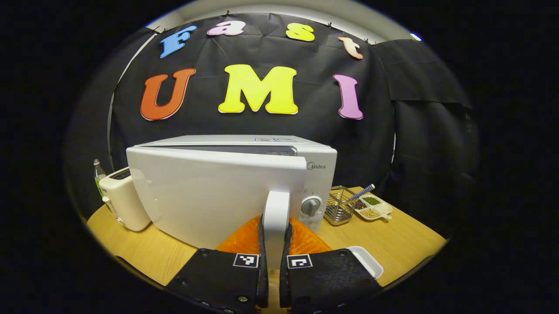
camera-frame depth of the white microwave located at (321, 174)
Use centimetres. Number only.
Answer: 20
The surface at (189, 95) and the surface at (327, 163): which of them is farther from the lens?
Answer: surface at (189, 95)
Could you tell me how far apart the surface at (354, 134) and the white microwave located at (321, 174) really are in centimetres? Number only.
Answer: 53
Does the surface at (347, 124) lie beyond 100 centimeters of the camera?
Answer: no
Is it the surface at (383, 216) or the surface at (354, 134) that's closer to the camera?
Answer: surface at (383, 216)
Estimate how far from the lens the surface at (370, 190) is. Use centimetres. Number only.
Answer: 29
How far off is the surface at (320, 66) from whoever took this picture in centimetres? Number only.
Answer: 53
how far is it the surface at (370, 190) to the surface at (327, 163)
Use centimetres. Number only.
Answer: 20
